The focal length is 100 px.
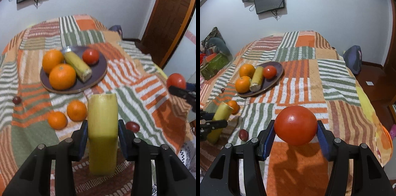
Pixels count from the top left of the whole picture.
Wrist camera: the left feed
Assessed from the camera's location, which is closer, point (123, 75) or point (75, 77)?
point (75, 77)

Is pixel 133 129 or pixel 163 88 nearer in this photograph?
pixel 133 129

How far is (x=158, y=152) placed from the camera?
58mm

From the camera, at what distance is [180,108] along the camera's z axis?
231 millimetres

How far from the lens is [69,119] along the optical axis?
0.559 ft

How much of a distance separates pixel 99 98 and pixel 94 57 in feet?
0.573

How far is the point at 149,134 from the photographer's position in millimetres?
161

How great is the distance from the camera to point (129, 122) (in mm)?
163

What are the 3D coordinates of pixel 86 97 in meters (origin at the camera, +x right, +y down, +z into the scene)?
(-0.024, -0.001, 0.202)

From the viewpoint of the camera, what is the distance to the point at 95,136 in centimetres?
9.7

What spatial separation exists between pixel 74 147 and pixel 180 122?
29.1 cm

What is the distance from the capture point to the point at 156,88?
0.767ft

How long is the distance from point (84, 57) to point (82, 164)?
24.6 cm

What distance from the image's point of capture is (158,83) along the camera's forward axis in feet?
0.802

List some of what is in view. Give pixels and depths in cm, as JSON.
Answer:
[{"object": "wooden door", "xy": [168, 29], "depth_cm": 104.1}, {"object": "dark plate", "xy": [101, 68], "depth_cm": 24.6}, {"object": "tomato", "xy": [91, 56], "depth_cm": 23.7}]

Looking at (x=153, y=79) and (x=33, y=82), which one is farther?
(x=153, y=79)

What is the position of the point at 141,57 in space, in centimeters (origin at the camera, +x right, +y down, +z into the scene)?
(16.8, -16.0, 32.2)
